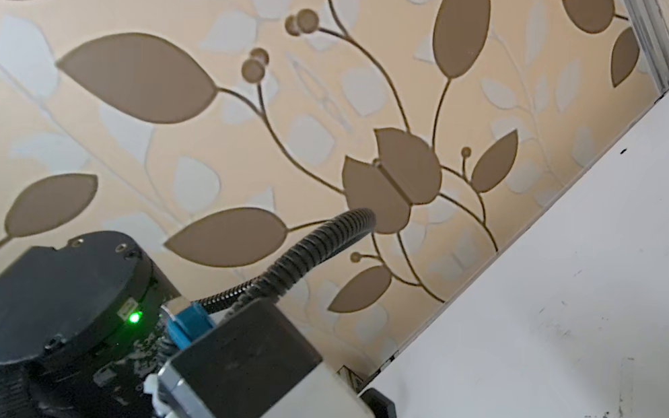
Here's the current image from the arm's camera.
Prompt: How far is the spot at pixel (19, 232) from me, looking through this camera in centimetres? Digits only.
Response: 66.9

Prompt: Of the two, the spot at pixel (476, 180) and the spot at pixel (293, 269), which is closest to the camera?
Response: spot at pixel (293, 269)

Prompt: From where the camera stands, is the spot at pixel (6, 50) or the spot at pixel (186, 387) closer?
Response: spot at pixel (186, 387)

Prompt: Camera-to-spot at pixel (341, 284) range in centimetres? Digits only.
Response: 73.4

